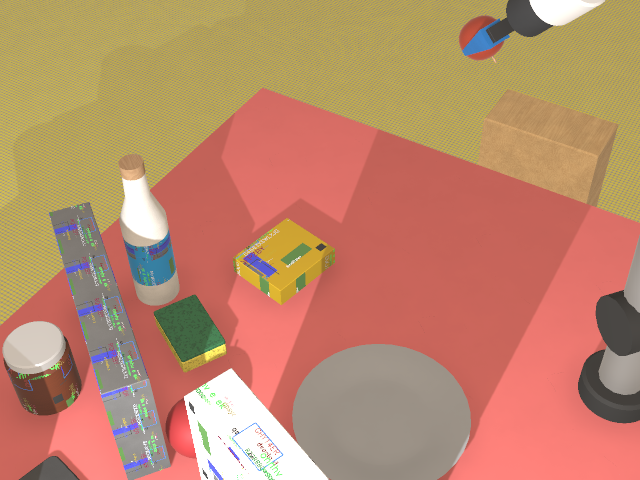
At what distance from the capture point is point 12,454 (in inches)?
42.93

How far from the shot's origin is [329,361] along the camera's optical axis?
115.8 cm

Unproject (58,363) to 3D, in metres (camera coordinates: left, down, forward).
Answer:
(0.309, 0.146, 1.082)

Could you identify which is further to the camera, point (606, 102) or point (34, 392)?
point (606, 102)

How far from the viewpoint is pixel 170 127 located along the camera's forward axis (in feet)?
10.049

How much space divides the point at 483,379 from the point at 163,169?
193.3 centimetres

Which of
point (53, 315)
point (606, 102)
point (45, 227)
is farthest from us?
point (606, 102)

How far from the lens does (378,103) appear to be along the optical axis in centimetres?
313.7

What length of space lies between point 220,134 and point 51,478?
2.162 feet

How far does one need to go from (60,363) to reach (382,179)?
22.99 inches

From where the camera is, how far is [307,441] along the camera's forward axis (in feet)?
3.536

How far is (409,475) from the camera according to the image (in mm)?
1047

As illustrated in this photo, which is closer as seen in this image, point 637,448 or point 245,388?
point 245,388

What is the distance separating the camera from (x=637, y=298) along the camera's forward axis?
987mm

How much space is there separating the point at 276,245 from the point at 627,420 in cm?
51.5

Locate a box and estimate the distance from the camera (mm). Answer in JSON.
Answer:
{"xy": [284, 260], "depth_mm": 1267}

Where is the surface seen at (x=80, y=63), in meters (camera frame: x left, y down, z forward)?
(0.874, -0.644, 3.340)

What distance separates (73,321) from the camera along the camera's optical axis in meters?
1.235

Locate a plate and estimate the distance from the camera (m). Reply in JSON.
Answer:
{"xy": [381, 415], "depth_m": 1.115}
